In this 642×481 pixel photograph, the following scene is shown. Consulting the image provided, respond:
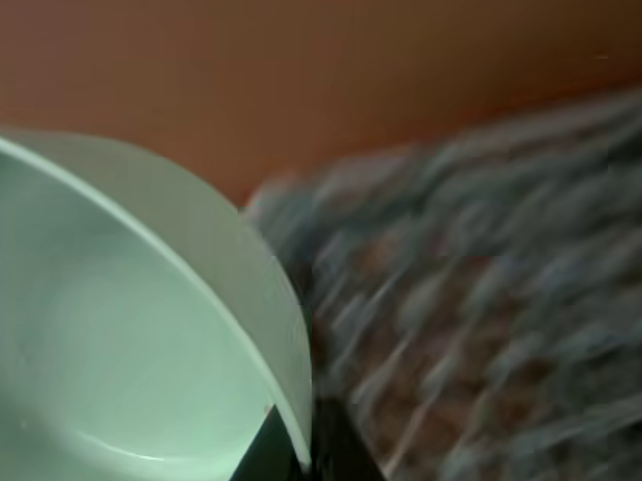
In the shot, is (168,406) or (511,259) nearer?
(168,406)

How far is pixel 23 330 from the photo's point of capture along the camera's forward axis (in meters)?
0.128

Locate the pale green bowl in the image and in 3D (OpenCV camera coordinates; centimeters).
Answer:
(19,330), at (-7.9, 2.4, 12.8)

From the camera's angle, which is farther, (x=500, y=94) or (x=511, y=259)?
(x=500, y=94)

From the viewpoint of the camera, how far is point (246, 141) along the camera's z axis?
499 millimetres

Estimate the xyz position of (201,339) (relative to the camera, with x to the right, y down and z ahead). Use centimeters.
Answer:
(-3.0, 2.5, 12.5)

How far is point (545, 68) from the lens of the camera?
523mm

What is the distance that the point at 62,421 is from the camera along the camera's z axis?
0.136 metres

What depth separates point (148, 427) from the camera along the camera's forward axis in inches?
5.30

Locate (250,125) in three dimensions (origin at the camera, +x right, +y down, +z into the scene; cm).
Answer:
(-6.9, -11.2, 48.5)

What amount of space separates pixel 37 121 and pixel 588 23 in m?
0.520

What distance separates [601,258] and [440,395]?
0.611ft

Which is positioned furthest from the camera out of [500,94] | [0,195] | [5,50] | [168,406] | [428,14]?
[500,94]

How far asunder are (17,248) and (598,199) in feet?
1.538

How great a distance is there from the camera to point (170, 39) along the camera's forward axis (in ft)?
1.276

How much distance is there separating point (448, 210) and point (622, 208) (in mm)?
153

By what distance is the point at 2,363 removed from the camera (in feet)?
0.423

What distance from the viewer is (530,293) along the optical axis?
1.427 feet
